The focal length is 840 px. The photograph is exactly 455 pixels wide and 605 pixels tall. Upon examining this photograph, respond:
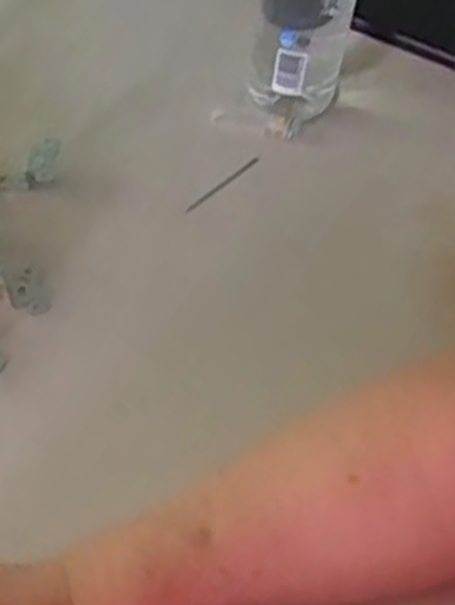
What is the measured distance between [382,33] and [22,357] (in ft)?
1.12

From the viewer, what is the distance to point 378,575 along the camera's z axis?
37.4 centimetres

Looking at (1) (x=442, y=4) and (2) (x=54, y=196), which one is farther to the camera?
(1) (x=442, y=4)

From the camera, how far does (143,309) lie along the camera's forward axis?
0.49 metres

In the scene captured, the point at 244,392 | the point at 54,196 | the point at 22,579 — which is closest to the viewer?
the point at 22,579

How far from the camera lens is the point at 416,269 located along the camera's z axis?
53.1cm

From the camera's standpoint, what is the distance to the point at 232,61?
573mm

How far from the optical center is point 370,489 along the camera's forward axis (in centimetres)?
36.3

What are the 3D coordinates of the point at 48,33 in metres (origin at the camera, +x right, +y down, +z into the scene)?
(-0.126, -0.187, 0.600)

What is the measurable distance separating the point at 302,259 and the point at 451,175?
0.352ft

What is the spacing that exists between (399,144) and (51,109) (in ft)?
0.74

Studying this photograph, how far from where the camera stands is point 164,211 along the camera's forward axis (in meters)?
0.53

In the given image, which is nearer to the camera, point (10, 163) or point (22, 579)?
point (22, 579)

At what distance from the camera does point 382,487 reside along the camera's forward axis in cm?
36.5

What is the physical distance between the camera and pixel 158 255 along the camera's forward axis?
0.51 metres

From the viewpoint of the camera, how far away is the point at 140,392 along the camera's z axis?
0.46 meters

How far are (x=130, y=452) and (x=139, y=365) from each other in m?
0.06

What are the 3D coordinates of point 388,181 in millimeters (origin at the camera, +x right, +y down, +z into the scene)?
(98, -73, 545)

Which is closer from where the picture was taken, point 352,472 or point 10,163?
point 352,472

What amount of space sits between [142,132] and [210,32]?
0.09 m

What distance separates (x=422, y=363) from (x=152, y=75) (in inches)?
11.34

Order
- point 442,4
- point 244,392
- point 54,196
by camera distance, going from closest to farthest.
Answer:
point 244,392, point 54,196, point 442,4

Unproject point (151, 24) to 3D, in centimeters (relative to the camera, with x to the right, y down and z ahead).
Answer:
(-5.3, -18.9, 59.4)
